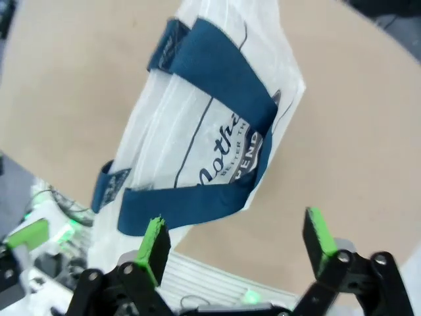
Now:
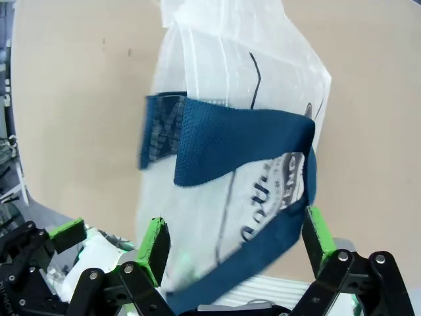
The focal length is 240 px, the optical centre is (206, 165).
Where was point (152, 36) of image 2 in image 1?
[166, 13]
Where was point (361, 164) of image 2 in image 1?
[320, 168]
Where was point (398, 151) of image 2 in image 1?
[356, 165]
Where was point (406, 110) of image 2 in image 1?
[371, 131]
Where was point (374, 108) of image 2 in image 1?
[342, 122]
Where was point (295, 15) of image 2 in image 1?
[294, 28]
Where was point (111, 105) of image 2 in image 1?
[109, 63]
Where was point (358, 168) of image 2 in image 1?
[317, 171]
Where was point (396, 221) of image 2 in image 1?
[345, 230]
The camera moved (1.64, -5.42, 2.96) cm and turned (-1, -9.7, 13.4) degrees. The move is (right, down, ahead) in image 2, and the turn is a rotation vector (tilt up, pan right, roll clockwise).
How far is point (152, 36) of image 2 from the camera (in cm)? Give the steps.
Same point in image 1: (166, 13)
Lens distortion: too large to triangulate
Depth by eye: about 35.6 cm
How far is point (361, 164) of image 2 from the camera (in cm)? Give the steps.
Same point in image 1: (320, 168)
Lens distortion: too large to triangulate
Depth by eye: about 32.3 cm
